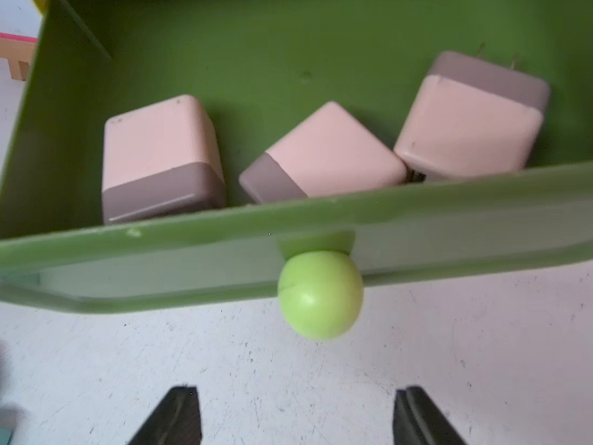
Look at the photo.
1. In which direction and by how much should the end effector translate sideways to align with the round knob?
3mm to the right.
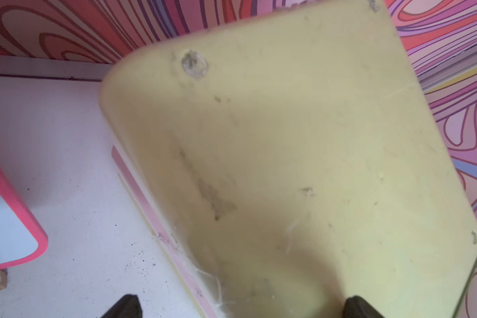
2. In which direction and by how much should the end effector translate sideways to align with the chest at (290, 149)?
19mm to the right.
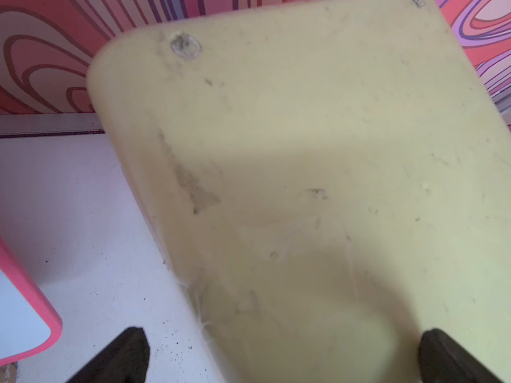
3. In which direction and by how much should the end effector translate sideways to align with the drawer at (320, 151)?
12mm to the right.
